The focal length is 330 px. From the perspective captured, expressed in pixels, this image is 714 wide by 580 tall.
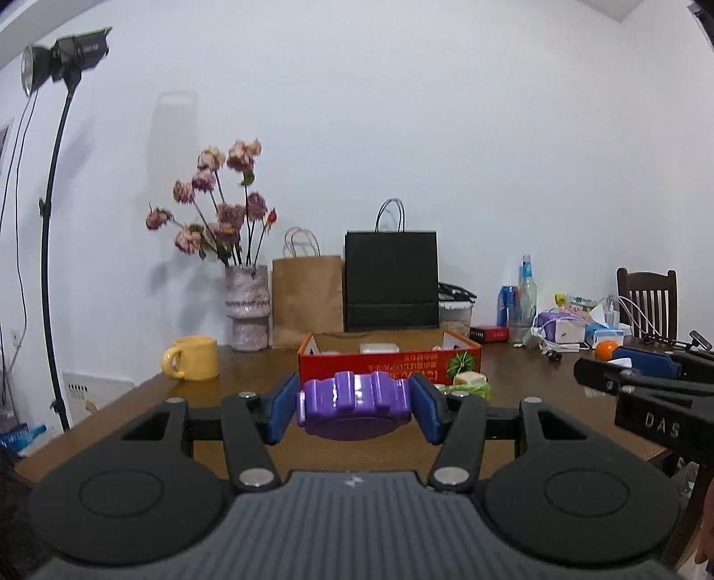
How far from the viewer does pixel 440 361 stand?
0.558 metres

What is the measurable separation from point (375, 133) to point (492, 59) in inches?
24.80

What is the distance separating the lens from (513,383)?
567 millimetres

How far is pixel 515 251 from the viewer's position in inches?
40.41

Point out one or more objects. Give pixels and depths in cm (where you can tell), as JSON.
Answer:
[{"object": "red cardboard box", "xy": [388, 359], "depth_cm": 54.7}, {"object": "yellow mug", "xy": [192, 357], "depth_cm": 60.3}, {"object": "brown table", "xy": [133, 415]}]

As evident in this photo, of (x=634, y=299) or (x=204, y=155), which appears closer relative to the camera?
(x=204, y=155)

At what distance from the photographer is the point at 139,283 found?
3.198ft

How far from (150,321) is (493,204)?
122.7 cm

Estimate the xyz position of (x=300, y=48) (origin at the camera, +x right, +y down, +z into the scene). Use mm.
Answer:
(-199, -902, 950)

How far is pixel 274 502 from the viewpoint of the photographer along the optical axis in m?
0.051

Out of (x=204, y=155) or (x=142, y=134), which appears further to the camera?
(x=142, y=134)

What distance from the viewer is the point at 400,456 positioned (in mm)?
347

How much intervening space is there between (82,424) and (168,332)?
68.2 cm

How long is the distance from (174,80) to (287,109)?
0.509 m

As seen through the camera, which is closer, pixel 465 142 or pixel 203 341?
pixel 203 341

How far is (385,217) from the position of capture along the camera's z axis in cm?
99.9

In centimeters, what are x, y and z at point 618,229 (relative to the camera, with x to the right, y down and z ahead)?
(109.2, -28.4, 104.1)

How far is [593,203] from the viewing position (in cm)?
103.0
